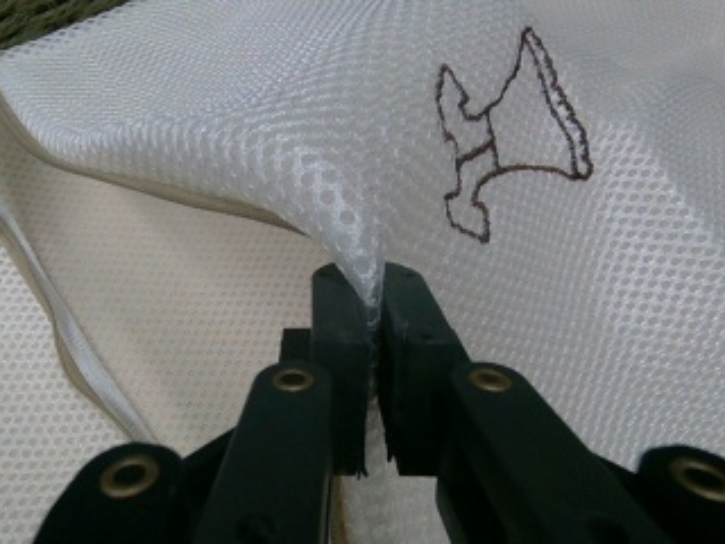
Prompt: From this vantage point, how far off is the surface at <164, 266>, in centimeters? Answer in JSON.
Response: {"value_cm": 20.0}

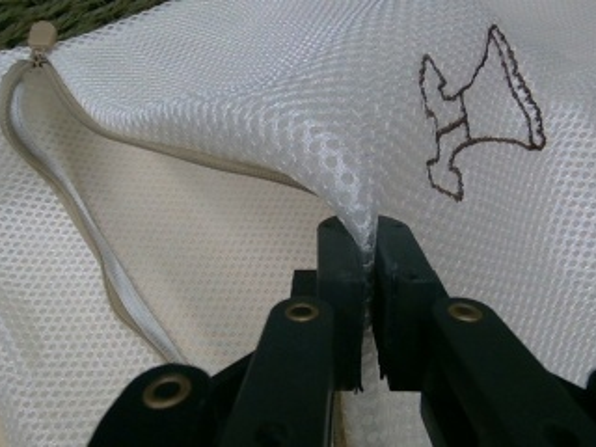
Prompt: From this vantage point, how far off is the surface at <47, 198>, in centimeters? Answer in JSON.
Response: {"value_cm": 21.1}

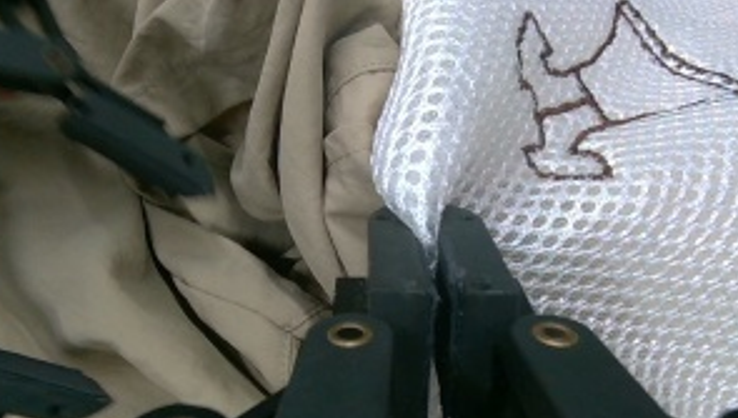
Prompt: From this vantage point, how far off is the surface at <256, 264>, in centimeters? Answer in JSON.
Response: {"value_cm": 20.5}

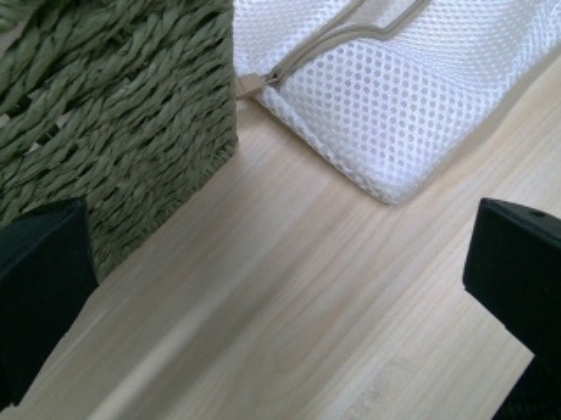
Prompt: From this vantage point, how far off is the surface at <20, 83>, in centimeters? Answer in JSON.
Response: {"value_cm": 6.3}

